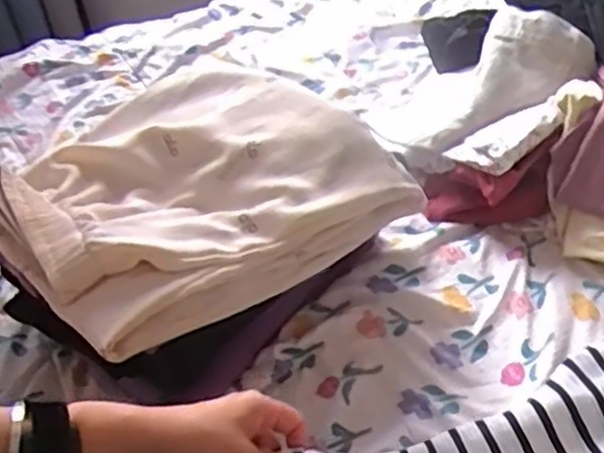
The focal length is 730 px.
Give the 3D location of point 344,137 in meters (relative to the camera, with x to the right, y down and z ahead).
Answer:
(0.041, -0.084, 0.685)

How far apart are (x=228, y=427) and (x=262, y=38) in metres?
0.790

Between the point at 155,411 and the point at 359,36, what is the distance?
75.1 centimetres

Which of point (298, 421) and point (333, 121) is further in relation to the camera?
point (333, 121)

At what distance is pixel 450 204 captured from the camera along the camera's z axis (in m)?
0.814

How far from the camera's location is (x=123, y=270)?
0.598 metres

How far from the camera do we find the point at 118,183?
71.2 cm

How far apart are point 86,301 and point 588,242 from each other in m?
0.478

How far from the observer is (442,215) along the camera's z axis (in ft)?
2.648

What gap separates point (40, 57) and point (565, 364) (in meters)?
0.886

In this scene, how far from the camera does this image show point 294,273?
2.165 feet

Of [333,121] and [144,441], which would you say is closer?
[144,441]

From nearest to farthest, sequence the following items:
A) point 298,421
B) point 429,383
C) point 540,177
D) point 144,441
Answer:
point 144,441 < point 298,421 < point 429,383 < point 540,177

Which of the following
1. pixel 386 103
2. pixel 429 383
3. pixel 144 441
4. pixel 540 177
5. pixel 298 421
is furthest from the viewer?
pixel 386 103

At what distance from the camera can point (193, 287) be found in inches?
23.42

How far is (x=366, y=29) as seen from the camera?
44.45 inches

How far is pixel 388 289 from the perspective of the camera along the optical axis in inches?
29.24

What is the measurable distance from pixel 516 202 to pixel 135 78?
597 millimetres

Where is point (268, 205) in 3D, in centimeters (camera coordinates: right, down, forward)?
(-3.0, -1.9, 66.0)

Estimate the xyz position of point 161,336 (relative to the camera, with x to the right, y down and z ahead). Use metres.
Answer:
(-0.109, 0.086, 0.584)

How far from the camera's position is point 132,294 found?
590 mm

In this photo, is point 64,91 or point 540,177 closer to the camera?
point 540,177

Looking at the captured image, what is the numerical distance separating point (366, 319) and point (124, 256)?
0.240 m
